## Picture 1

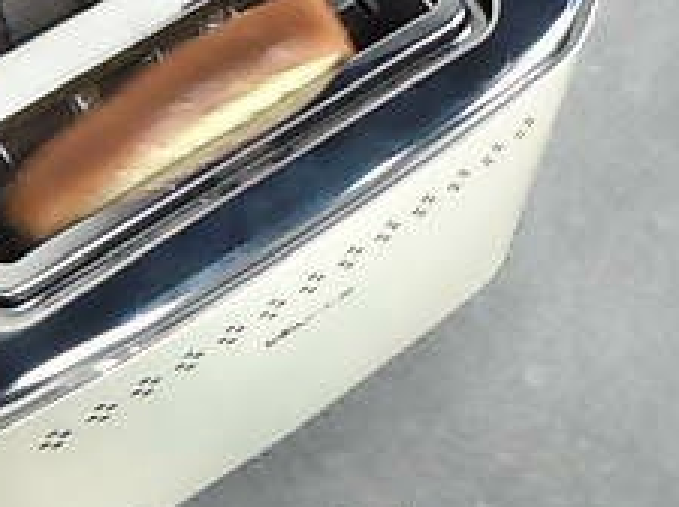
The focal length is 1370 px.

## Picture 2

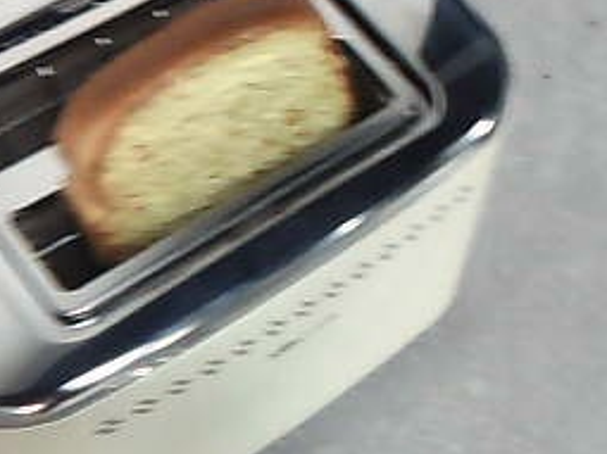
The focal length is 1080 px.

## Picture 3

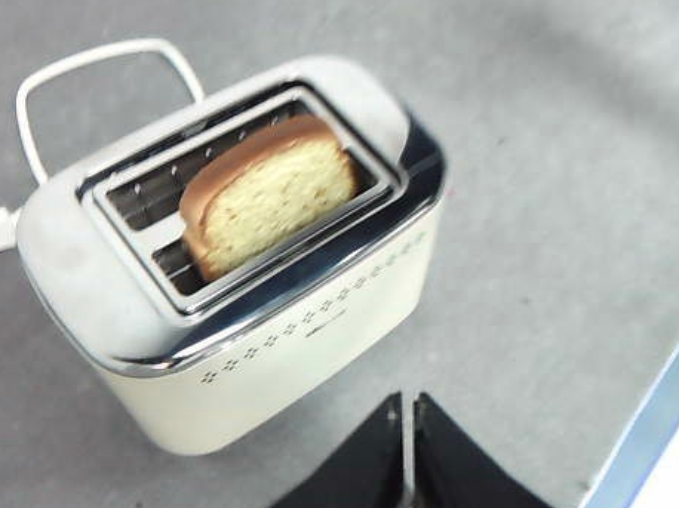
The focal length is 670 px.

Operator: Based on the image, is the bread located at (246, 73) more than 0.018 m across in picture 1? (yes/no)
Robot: yes
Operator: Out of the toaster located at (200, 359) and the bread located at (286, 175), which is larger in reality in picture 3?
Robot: toaster
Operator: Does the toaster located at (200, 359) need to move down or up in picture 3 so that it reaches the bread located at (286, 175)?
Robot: up
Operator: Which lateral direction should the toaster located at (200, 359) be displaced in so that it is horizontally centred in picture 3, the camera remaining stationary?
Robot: right
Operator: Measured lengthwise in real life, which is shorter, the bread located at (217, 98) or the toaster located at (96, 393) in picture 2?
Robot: bread
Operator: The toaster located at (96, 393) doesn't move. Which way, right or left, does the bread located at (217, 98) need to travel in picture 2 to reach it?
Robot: left
